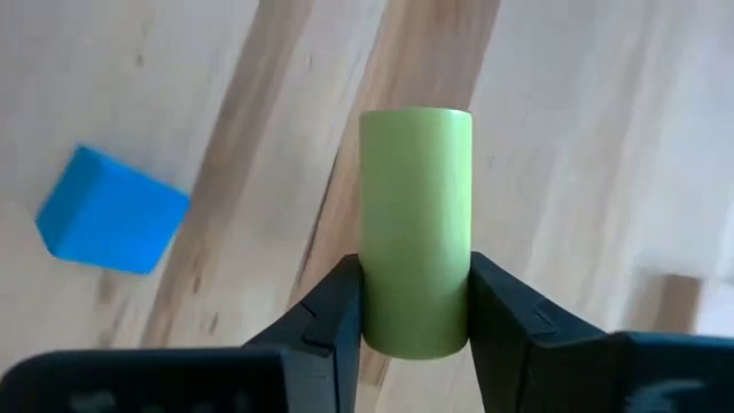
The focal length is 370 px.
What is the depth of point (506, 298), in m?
0.076
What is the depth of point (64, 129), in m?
0.124
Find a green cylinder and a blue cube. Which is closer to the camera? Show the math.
Green cylinder: pixel (416, 138), depth ≈ 8.6 cm
Blue cube: pixel (110, 216), depth ≈ 11.3 cm
Compare the depths: 8.6 < 11.3
Closer: green cylinder
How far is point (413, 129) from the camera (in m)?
0.086
